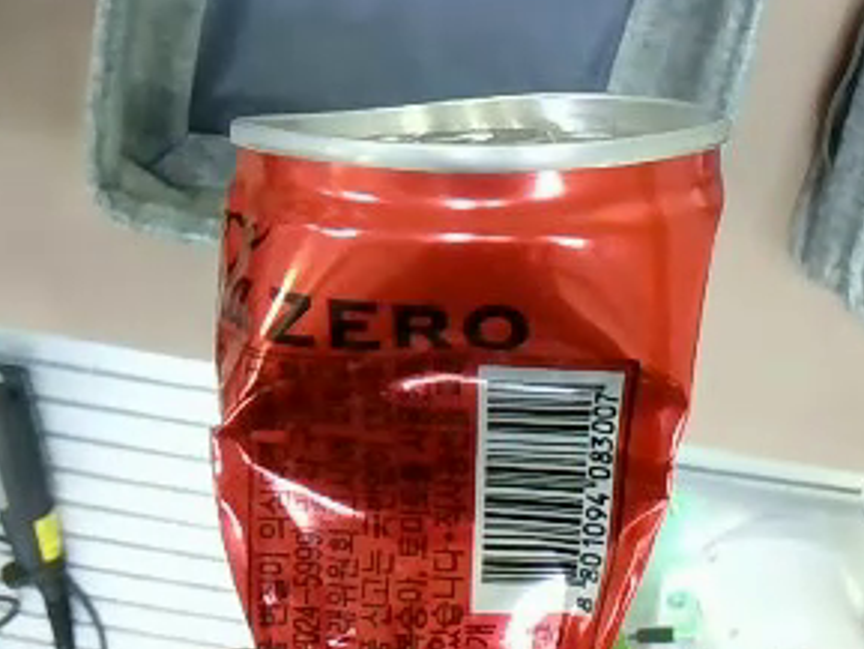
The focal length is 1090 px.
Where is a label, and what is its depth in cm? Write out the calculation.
Pixel: (548, 423)
Edge pixels: (477, 488), (617, 495)
Size in pixels = √((617 − 477)² + (495 − 488)²) = 140 px
True size ≈ 1.3 cm
Depth = focal length × true size / size in pixels = 1090 × 1.3 / 140 = 10.1 cm
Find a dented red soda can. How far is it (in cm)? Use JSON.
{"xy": [461, 282], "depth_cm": 9.1}
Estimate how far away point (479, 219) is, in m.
0.090
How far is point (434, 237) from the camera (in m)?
0.091
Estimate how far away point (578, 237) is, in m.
0.091
